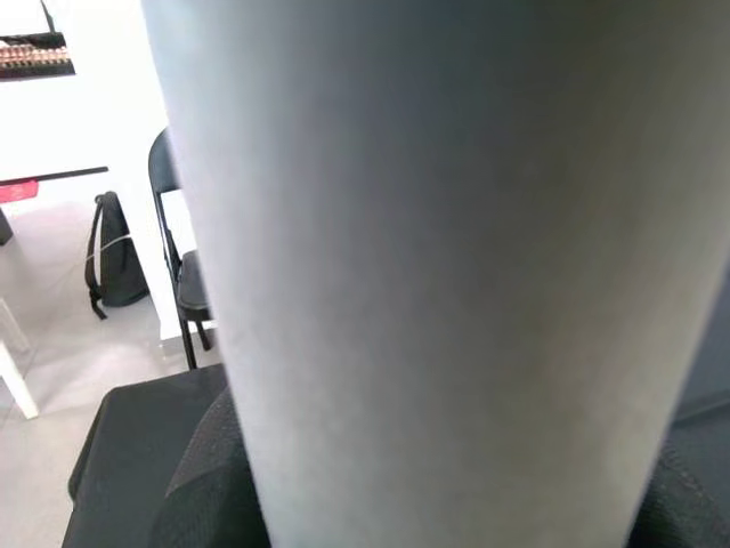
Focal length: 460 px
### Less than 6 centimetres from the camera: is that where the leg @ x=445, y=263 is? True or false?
True

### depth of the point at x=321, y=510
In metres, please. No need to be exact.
Approximately 0.06 metres

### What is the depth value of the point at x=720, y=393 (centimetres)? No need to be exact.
Approximately 26 centimetres

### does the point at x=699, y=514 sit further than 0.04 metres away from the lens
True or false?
True

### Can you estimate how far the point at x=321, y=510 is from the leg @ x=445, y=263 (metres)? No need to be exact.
Approximately 0.04 metres

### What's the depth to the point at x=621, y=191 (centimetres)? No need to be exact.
Approximately 4 centimetres

